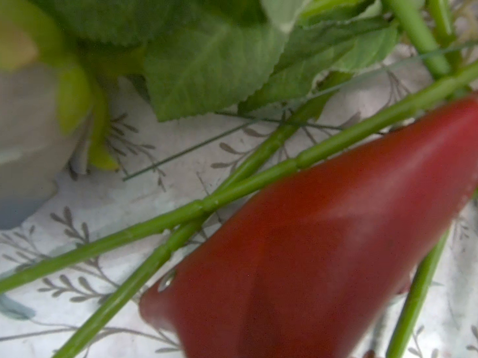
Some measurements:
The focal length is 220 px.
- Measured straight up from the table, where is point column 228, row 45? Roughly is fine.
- Around 19mm.
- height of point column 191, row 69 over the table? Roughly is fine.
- Around 17mm.
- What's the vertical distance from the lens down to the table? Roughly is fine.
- Around 90mm.
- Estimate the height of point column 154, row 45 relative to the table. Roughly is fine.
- Around 19mm.
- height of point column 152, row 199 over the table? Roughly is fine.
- Around 0mm.
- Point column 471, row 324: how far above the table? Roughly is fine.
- Around 0mm.
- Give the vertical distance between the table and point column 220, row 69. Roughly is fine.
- Around 17mm.
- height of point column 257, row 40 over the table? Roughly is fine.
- Around 20mm.
